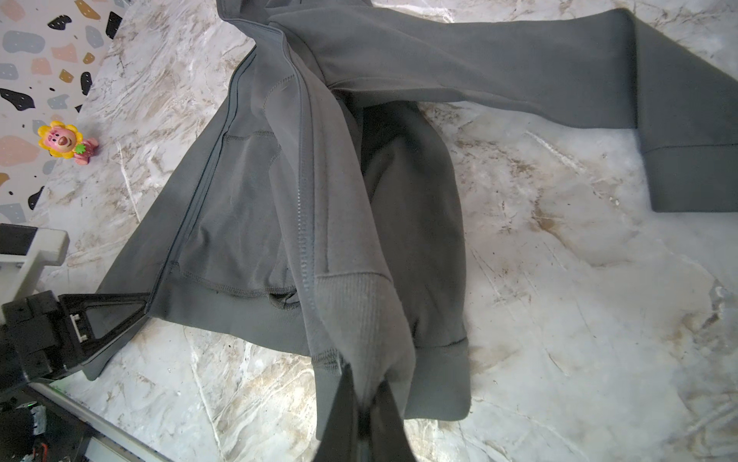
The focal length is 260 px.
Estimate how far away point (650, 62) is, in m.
0.250
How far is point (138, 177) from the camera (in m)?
0.429
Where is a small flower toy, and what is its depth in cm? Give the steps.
Location: (62, 141)
Edges: (62, 157), (72, 125)
Size in the image = sqrt((72 - 62)^2 + (157 - 125)^2) = 34 px
True size ≈ 5.5 cm
Distance = focal length * true size / size in the image = 260 * 5.5 / 34 = 42.1 cm
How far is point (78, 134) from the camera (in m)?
0.454
